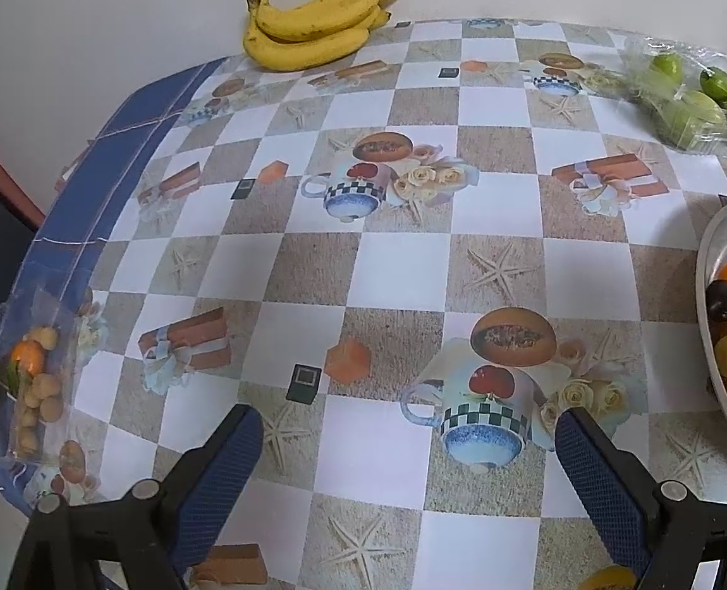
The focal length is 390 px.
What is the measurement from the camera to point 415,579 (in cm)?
17.3

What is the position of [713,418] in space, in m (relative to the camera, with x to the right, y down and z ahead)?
(0.220, 0.080, 0.163)

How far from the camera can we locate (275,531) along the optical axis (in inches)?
8.10

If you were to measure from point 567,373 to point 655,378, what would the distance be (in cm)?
6.2

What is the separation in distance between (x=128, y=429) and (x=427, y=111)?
392 mm

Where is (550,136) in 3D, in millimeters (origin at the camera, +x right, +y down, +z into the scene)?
(162, -142, 294)

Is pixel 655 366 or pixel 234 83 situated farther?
pixel 234 83

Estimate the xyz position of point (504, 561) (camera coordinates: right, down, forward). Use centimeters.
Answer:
(7.3, 14.7, 16.7)

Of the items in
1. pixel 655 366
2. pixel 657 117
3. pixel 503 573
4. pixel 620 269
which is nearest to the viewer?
pixel 503 573

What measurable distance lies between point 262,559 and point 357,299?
0.614 feet

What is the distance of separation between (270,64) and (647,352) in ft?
1.71

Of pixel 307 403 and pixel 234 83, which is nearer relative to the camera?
pixel 307 403

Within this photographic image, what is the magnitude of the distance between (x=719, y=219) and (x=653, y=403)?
0.476ft

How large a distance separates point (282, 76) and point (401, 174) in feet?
0.91

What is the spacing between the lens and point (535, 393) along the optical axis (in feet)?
0.68

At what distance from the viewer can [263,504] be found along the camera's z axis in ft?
0.71

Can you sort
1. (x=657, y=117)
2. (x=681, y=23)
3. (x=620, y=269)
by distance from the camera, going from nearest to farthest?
(x=620, y=269) < (x=657, y=117) < (x=681, y=23)

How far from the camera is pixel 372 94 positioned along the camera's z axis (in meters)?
0.37

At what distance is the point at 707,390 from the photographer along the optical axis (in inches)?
6.78

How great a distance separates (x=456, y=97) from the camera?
1.123 ft

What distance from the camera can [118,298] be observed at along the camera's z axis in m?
0.34

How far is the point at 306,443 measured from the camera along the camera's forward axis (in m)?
0.23

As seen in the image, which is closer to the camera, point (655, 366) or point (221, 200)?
point (655, 366)
